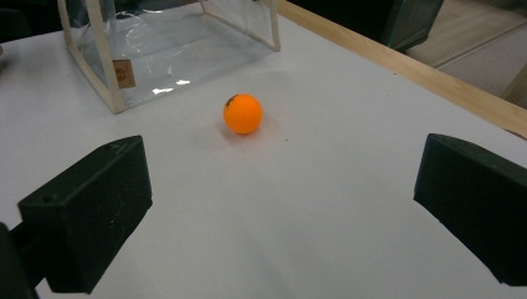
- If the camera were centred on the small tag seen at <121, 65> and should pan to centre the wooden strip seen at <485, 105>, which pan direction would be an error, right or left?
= left
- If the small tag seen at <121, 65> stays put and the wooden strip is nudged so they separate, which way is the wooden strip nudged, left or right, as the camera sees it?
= right
